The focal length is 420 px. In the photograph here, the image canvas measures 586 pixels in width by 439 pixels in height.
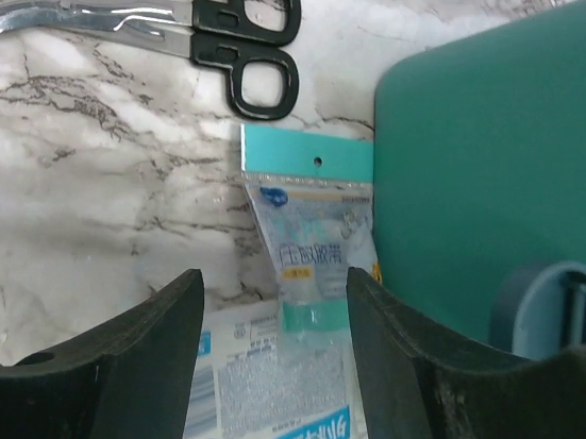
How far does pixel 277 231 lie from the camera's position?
17.4cm

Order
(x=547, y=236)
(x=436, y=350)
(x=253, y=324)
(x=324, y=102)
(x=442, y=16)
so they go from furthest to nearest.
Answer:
1. (x=442, y=16)
2. (x=324, y=102)
3. (x=253, y=324)
4. (x=547, y=236)
5. (x=436, y=350)

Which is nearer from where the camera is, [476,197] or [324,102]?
[476,197]

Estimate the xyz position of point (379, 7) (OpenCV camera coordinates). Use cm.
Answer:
(4.3, -10.5, 20.6)

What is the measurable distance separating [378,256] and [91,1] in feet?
0.538

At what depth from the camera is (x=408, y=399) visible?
72 millimetres

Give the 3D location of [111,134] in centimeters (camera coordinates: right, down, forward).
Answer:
(-6.8, -3.2, 15.5)

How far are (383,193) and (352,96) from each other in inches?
1.98

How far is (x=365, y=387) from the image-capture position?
0.113 m

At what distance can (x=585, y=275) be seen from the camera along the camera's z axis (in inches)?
4.55

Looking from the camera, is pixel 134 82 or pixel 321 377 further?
pixel 321 377

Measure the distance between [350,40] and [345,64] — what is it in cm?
1.2

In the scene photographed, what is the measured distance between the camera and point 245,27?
171 millimetres

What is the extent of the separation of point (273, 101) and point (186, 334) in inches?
4.29

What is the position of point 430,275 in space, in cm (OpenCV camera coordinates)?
(5.8, 2.4, 17.8)

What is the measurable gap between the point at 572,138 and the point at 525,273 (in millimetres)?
44

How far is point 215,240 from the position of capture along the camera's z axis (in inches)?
7.05

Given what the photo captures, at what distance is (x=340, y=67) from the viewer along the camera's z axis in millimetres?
200

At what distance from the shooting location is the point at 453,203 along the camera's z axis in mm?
164

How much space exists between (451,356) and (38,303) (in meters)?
0.143

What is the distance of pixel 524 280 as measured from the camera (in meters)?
0.115

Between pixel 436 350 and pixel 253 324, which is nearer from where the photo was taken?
pixel 436 350

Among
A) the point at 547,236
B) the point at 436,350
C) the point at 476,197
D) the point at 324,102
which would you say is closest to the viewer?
the point at 436,350
